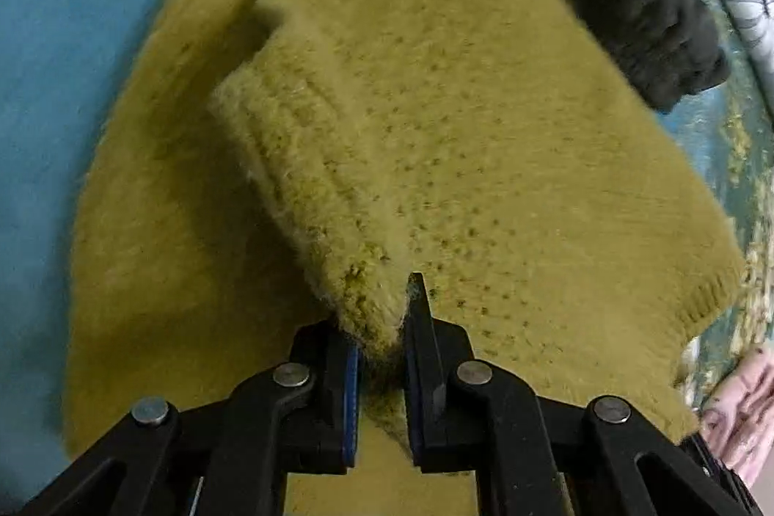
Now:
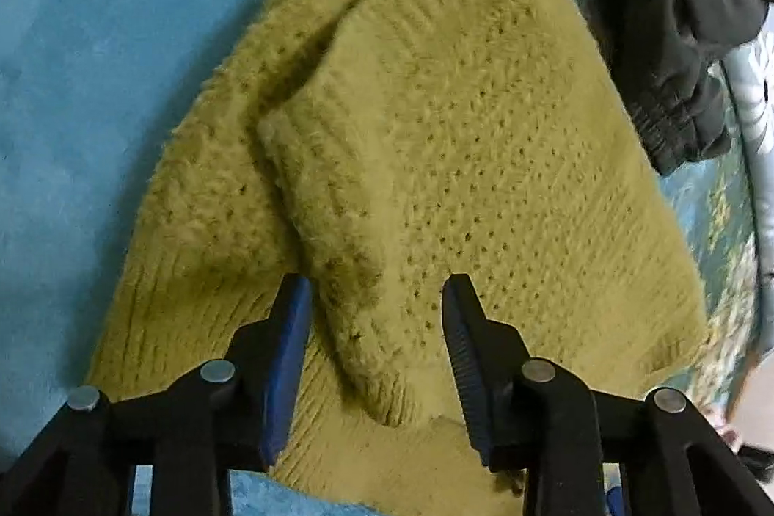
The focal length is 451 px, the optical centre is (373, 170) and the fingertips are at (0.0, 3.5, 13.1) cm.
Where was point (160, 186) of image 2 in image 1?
[84, 234]
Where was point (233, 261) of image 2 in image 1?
[166, 299]
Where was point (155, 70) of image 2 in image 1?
[61, 122]
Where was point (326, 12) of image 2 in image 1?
[213, 15]
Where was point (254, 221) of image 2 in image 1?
[177, 255]
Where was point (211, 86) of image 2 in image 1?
[109, 127]
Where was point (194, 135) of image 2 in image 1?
[103, 178]
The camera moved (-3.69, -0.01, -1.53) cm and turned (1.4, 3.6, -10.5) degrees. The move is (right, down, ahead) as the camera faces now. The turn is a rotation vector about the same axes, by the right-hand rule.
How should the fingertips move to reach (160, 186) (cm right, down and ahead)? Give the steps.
In image 1: (84, 234)
Lens distortion: too large to triangulate
Depth: about 13.3 cm
Right of the camera: about -6.8 cm
Down from the camera: about 0.5 cm
From the fingertips = (right, down, depth) - fingertips = (-6.8, 0.5, 13.3) - (0.0, 3.5, 13.1) = (-6.8, -3.0, 0.2) cm
Between the fingers? no
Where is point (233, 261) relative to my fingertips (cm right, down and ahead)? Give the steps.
In image 1: (166, 299)
Lens distortion: too large to triangulate
Depth: about 14.1 cm
Right of the camera: about -4.6 cm
Down from the camera: about 3.0 cm
From the fingertips = (right, down, depth) - fingertips = (-4.6, 3.0, 14.1) - (0.0, 3.5, 13.1) = (-4.6, -0.5, 1.0) cm
Between the fingers? maybe
